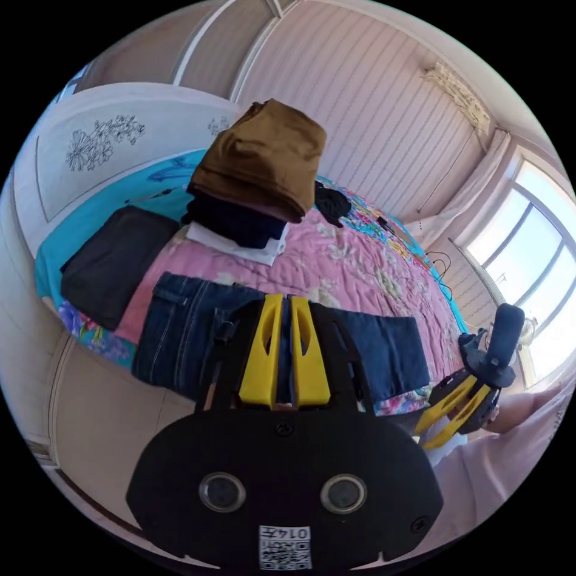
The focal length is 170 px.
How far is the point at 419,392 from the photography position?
391 mm

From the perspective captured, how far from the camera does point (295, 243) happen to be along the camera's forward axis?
0.580m

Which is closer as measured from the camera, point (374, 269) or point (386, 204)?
point (374, 269)

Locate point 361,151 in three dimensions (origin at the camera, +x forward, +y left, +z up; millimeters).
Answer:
(1415, -784, 1489)

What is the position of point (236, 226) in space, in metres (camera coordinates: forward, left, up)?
(0.375, 0.120, 0.144)

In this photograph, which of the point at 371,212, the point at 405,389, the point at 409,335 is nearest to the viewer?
the point at 405,389

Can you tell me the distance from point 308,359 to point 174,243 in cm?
45.5

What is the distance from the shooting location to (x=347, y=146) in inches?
55.50

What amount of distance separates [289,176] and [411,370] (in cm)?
55.6

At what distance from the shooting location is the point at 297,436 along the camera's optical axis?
42mm

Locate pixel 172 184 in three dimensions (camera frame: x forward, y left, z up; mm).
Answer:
(603, 531, 481)

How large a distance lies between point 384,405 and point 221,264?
0.571 metres

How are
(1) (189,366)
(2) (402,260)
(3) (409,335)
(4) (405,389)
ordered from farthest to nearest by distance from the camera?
1. (2) (402,260)
2. (3) (409,335)
3. (4) (405,389)
4. (1) (189,366)

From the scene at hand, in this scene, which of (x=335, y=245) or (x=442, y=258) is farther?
(x=442, y=258)

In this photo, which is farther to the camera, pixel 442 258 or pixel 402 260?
pixel 442 258

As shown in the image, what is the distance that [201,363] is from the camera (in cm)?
24.0

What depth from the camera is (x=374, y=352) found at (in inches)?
14.91

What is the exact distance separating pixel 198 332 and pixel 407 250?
1514mm

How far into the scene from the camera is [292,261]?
49.8cm

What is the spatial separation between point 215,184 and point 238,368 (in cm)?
34.3

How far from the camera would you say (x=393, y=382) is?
13.53 inches

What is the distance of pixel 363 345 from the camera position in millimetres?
382

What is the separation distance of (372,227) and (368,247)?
0.468 m
